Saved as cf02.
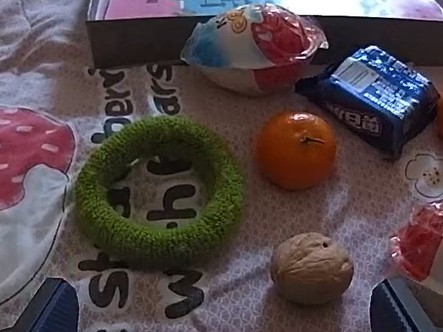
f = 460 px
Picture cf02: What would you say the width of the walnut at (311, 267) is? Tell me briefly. The walnut at (311, 267) has a width of 0.032 meters.
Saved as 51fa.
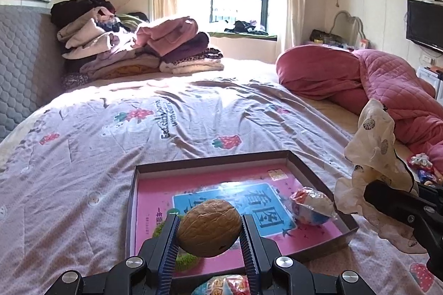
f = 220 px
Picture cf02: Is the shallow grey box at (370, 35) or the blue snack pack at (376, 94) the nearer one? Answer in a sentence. Of the two, the shallow grey box at (370, 35) and the blue snack pack at (376, 94), the one nearest the camera is the blue snack pack.
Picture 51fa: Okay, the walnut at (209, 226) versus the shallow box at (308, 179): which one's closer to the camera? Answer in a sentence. Out of the walnut at (209, 226) and the shallow box at (308, 179), closest to the camera is the walnut.
